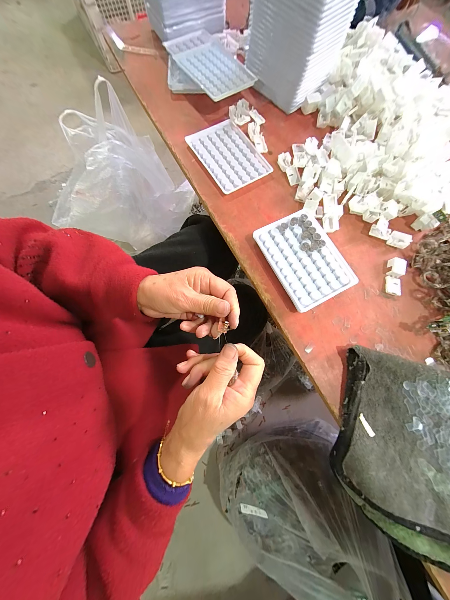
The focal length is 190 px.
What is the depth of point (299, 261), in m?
0.260
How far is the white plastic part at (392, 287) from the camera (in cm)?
27.2
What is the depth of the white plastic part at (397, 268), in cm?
27.5
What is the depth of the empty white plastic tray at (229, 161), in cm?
31.4
